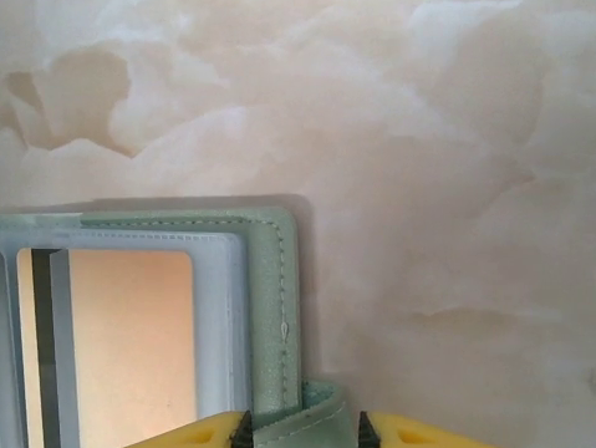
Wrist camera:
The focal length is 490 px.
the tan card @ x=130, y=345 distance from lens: 12.1cm
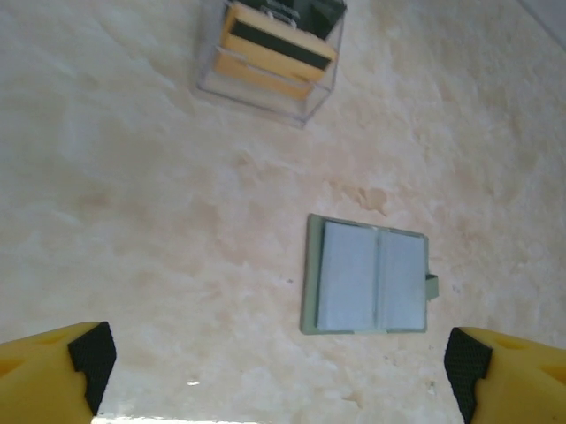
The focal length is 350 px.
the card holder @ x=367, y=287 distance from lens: 33.1cm
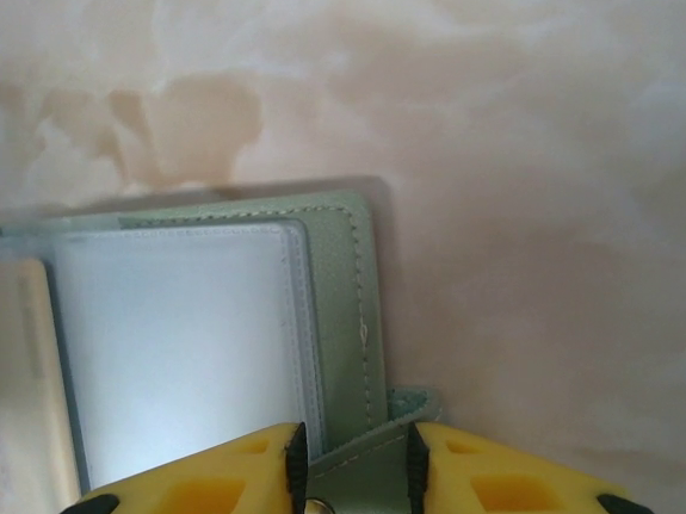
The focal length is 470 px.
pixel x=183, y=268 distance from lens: 10.5cm
